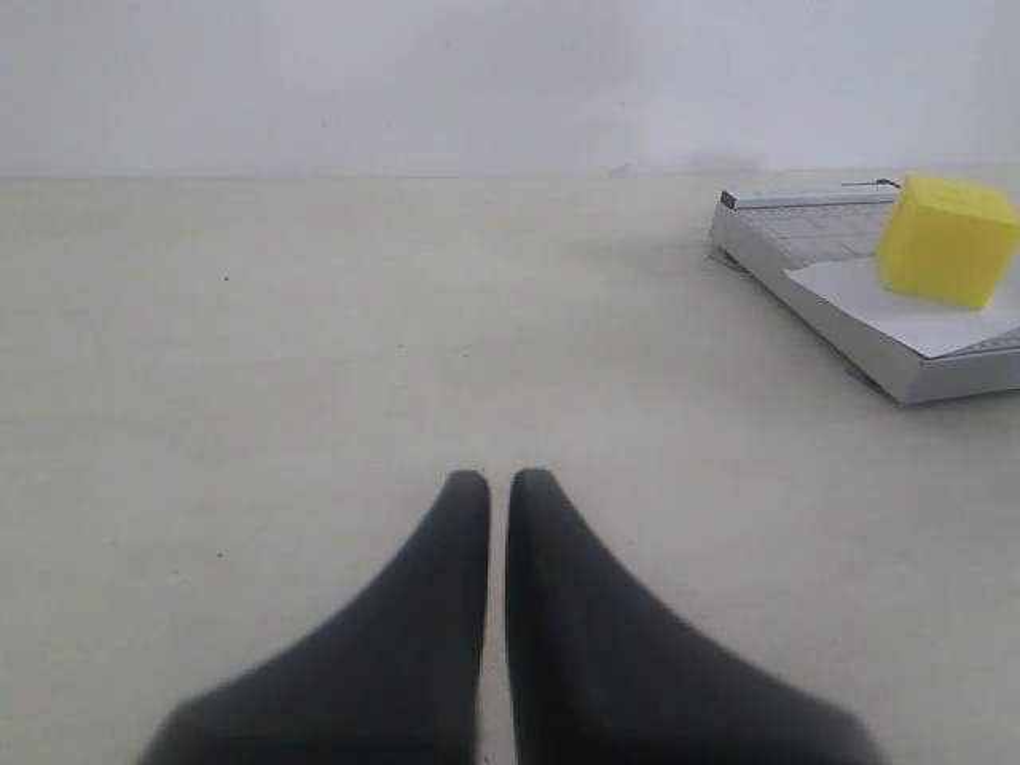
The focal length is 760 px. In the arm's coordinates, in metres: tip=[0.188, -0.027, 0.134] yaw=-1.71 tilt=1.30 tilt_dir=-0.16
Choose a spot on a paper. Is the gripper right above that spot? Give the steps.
Paper: pixel (933, 327)
Spot straight below the gripper: below the image
Gap right in the image ~ 0.285 m
Gap up in the image ~ 0.309 m
Image right, in the arm's axes = (cos(yaw), sin(yaw)) = (cos(-1.71), sin(-1.71)) = (-0.139, -0.990)
Image up, in the arm's axes = (-sin(yaw), cos(yaw)) = (0.990, -0.139)
Move = gap right * image right + gap up * image up = 0.285 * (-0.139, -0.990) + 0.309 * (0.990, -0.139) = (0.266, -0.325) m
Goal = tip + move = (0.188, -0.027) + (0.266, -0.325) = (0.454, -0.352) m
Distance to move = sqrt(0.266**2 + (-0.325)**2) = 0.420 m
Lined up (within 0.02 m)? 0.420 >= 0.02, so no
